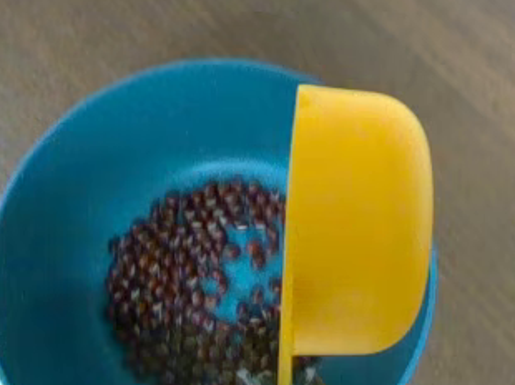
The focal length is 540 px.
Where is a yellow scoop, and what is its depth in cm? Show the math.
Pixel: (359, 168)
Edge pixels: (284, 240), (428, 248)
Size in pixels = √((428 - 284)² + (248 - 240)²) = 144 px
Real size ≈ 2.9 cm
Distance from the camera = focal length × real size / size in pixels = 540 × 2.9 / 144 = 10.9 cm
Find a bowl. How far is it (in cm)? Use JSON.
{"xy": [186, 123], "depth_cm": 25.3}
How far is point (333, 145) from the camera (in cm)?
10.7
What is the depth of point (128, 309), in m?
0.253
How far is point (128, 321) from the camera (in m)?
0.252
